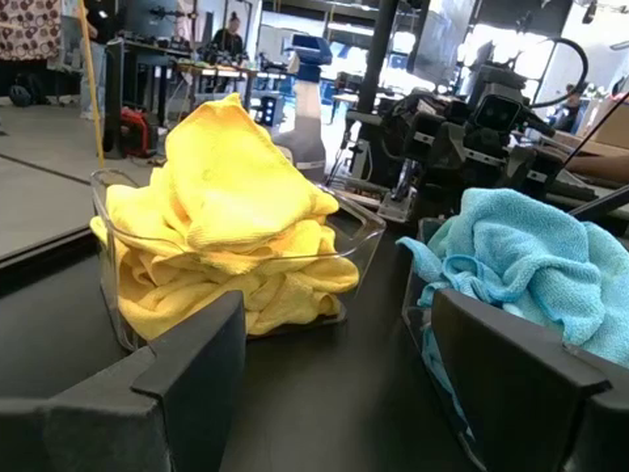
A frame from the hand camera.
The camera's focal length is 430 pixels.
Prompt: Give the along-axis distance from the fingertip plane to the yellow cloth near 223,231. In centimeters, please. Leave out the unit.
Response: 18

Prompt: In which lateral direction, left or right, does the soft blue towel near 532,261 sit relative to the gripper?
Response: right

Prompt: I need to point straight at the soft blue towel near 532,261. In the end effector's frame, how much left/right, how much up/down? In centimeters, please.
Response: 15 to the right; 6 down

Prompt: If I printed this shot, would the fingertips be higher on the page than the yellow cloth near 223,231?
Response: no

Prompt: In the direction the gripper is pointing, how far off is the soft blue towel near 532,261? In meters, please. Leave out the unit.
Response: 0.17

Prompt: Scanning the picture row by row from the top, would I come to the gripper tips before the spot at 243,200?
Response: no

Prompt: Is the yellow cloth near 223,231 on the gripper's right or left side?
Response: left

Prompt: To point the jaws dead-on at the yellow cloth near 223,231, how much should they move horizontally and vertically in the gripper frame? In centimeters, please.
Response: 6 to the left; 4 down

